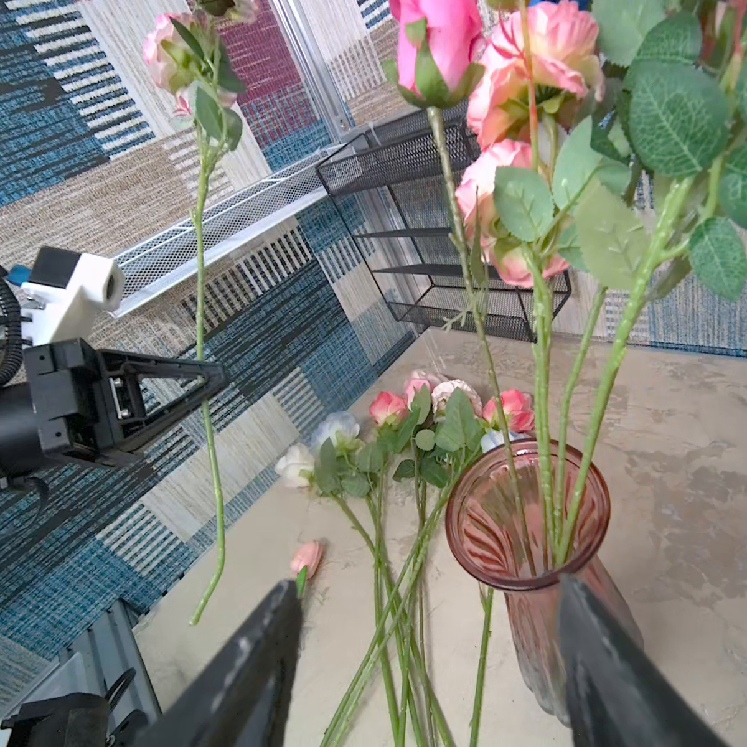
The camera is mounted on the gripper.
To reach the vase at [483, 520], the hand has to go right.
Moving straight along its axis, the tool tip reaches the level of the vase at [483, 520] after 14.8 cm.
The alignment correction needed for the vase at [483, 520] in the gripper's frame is 3.9 cm right and 12.5 cm down.
